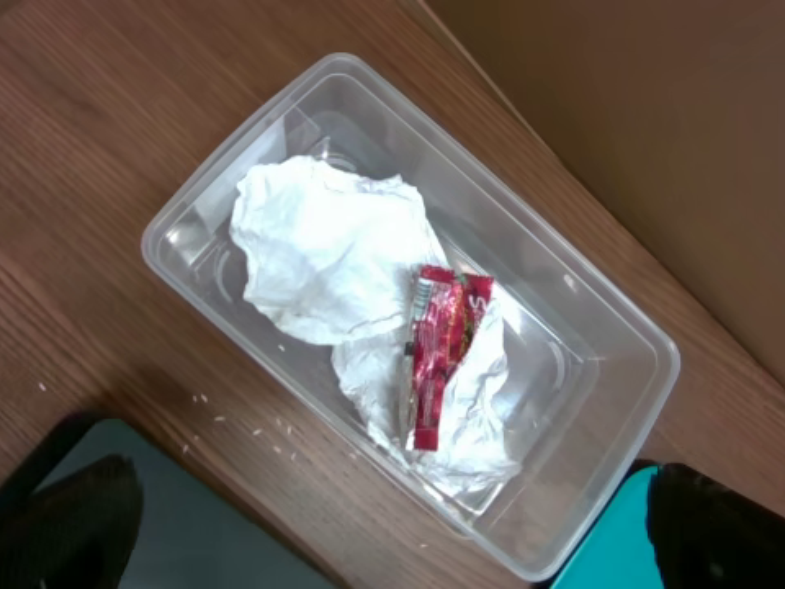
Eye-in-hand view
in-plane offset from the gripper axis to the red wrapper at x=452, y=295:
right 4.0 cm, down 10.3 cm
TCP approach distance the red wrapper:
28.7 cm
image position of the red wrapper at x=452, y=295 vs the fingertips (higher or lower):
higher
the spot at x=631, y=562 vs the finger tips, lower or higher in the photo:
lower
